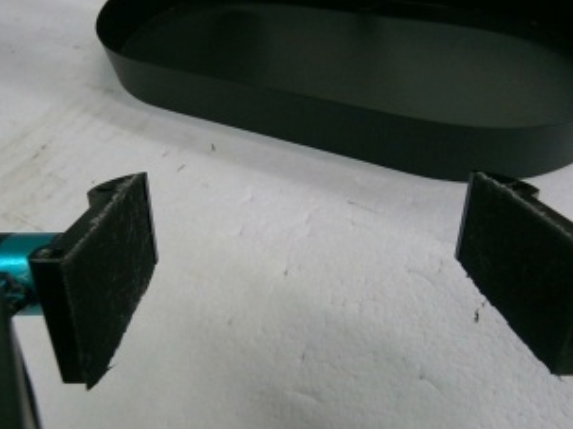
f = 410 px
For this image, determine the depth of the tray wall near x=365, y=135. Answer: 178 mm
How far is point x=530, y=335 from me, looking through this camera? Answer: 82 mm
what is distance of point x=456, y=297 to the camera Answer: 143 mm
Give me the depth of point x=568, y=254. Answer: 72 mm
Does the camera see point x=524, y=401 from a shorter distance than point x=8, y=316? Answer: No
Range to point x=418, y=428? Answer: 118 mm
